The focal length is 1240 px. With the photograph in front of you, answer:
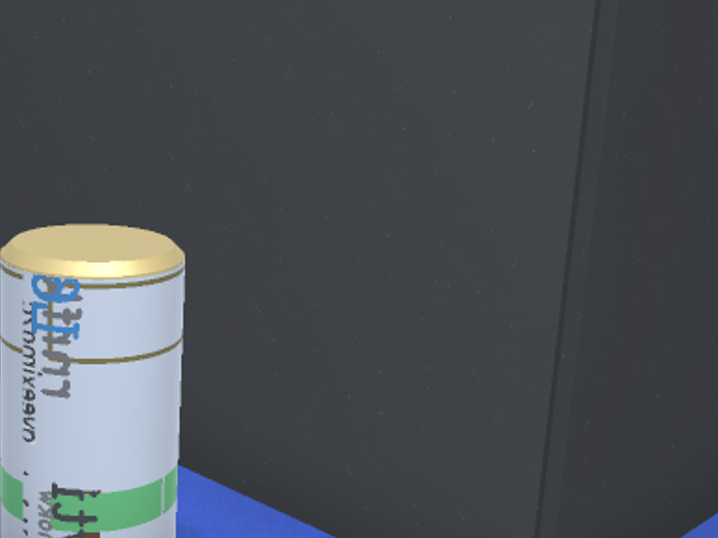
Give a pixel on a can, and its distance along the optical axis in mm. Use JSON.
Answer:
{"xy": [89, 402], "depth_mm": 424}

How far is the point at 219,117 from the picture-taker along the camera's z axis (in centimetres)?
50.8

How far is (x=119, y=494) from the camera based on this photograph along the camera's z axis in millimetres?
436

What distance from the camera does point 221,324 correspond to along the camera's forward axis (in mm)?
525

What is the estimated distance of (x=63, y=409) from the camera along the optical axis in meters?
0.42
